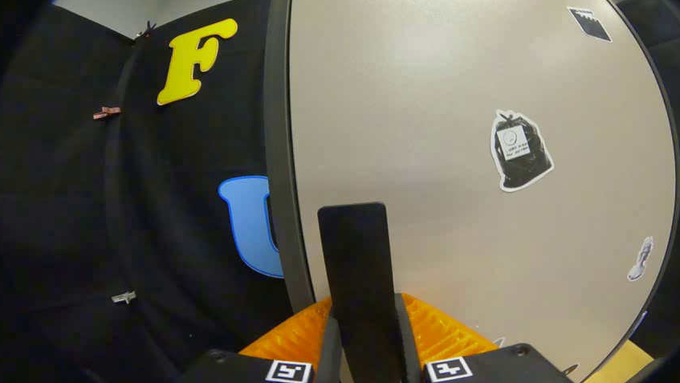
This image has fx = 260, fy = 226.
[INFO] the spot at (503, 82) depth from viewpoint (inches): 5
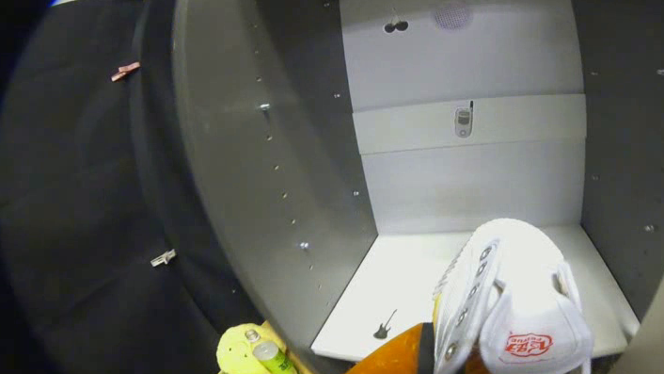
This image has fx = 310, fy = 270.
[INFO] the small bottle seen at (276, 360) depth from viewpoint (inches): 21
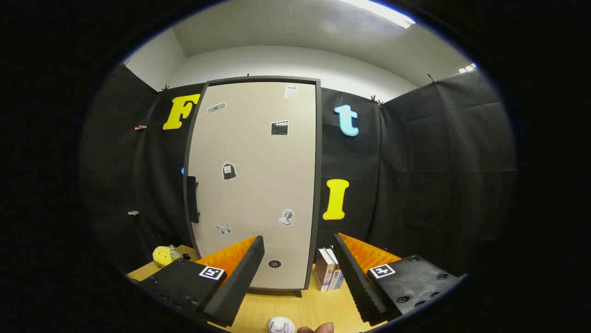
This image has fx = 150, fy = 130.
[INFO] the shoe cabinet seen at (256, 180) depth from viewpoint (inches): 15
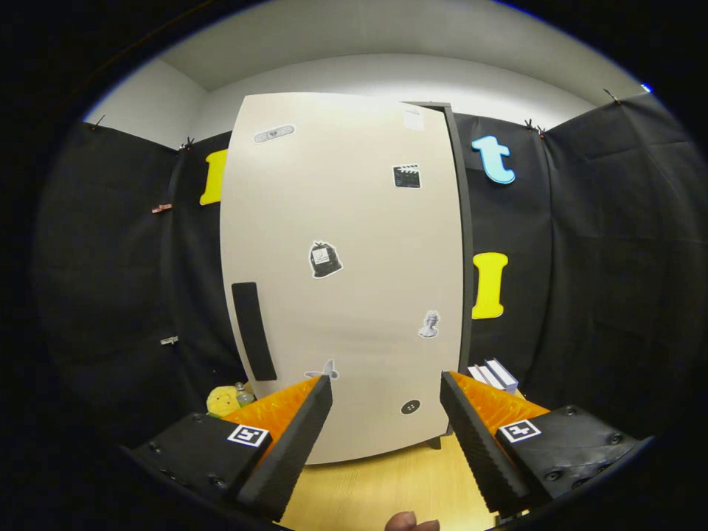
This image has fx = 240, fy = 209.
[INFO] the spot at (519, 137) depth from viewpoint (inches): 29
